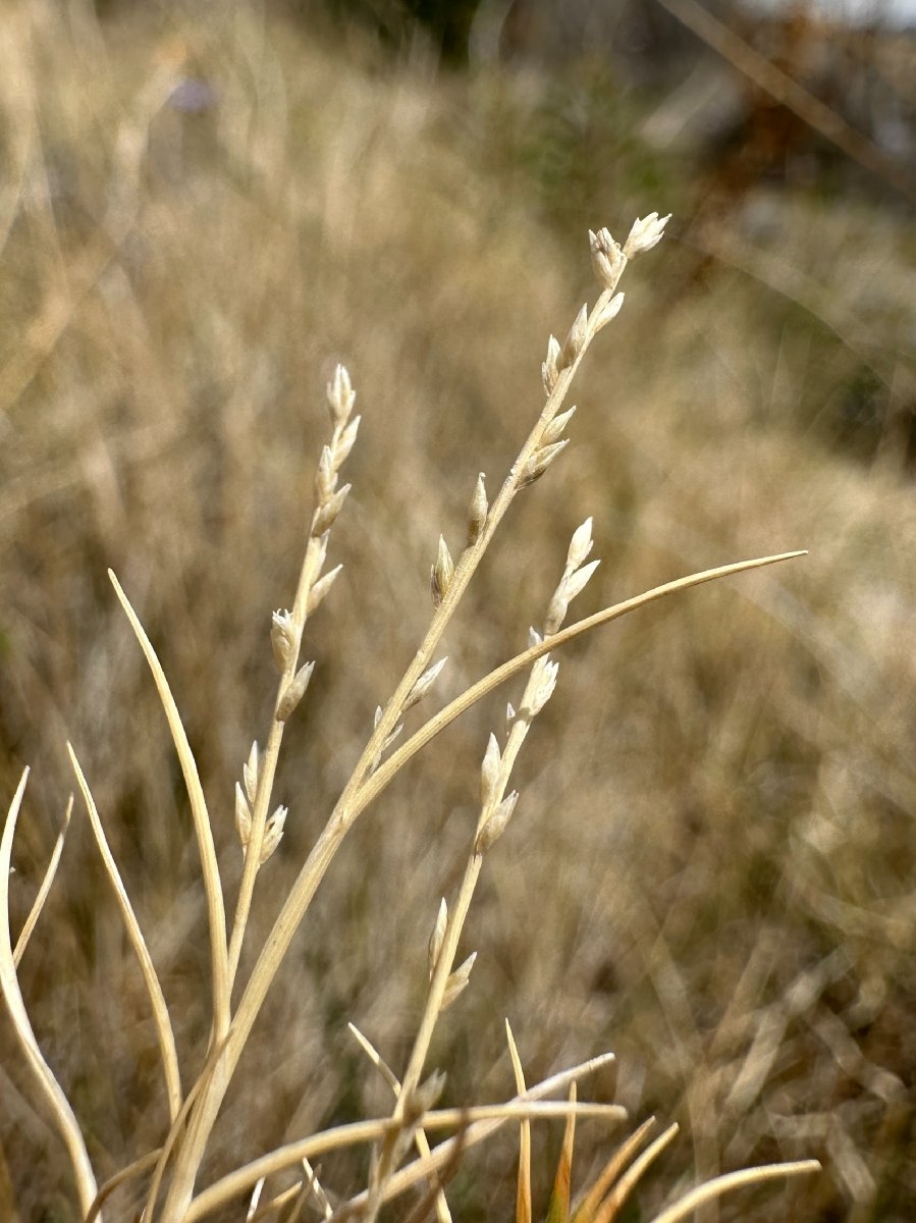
The direct distance between the dried grass blade at [196, 814] and the pale straw-colored seed at [438, 936] works out to 0.5 inches.
The distance from the camera to the dried grass blade at [196, 814] comes out to 3.0 inches.
Along the camera's viewing axis, the pale straw-colored seed at [438, 936] is 2.9 inches out.
